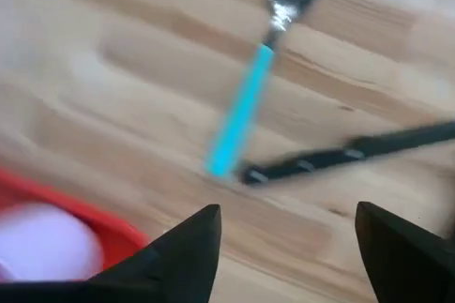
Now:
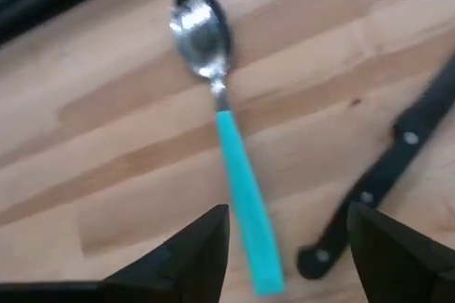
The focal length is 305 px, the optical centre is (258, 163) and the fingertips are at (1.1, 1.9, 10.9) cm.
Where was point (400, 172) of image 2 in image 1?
[333, 163]
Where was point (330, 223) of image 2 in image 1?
[277, 164]
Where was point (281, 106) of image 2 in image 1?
[304, 72]
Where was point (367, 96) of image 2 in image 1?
[356, 110]
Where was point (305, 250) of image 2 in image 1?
[253, 167]
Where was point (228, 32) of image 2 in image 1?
out of view
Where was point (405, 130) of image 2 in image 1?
[357, 148]
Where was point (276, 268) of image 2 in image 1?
[226, 162]
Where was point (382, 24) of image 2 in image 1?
[401, 76]
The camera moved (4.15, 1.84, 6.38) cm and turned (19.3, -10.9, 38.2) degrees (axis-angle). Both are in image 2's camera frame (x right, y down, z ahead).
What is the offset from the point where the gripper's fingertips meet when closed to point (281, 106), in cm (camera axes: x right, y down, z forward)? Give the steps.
Match in image 1: (304, 72)
Lens distortion: small
Without the rotation = (304, 72) rotated by (-19.3, 10.9, -38.2) degrees = (325, 142)
Shift in x = 325 − 281 = 44 px
Pixels from centre = 325 − 258 = 67 px
Depth = (focal length × move right − pixels from centre × move ahead) / shift = (305 × 4.15 − 67 × 6.38) / 44 = (1265.75 − 427.46) / 44 = 838.29 / 44 = 19.1 cm
Right of the camera = (x − centre x) × depth / focal length = (281 − 258) × 19.1 / 305 = 1.4 cm
Down from the camera = (y − centre y) × depth / focal length = (106 − 163) × 19.1 / 305 = -3.6 cm
From the fingertips = (right, down, depth) − fingertips = (1.4, -3.6, 19.1) − (1.1, 1.9, 10.9) = (0.3, -5.5, 8.2) cm
Between the fingers? no
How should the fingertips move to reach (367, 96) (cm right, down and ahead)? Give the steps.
Match in image 1: (356, 110)
Lens distortion: small
Without the rotation = (356, 110) rotated by (-19.3, 10.9, -38.2) degrees = (392, 136)
Shift in y = 136 − 96 = 40 px
Pixels from centre = 136 − 163 = -27 px
Depth = (focal length × move down − pixels from centre × move ahead) / shift = (305 × 1.84 − (-27) × 6.38) / 40 = (561.2 − (-172.26)) / 40 = 733.46 / 40 = 18.3 cm
Right of the camera = (x − centre x) × depth / focal length = (367 − 258) × 18.3 / 305 = 6.5 cm
Down from the camera = (y − centre y) × depth / focal length = (96 − 163) × 18.3 / 305 = -4.0 cm
From the fingertips = (right, down, depth) − fingertips = (6.5, -4.0, 18.3) − (1.1, 1.9, 10.9) = (5.4, -5.9, 7.4) cm
Between the fingers? no
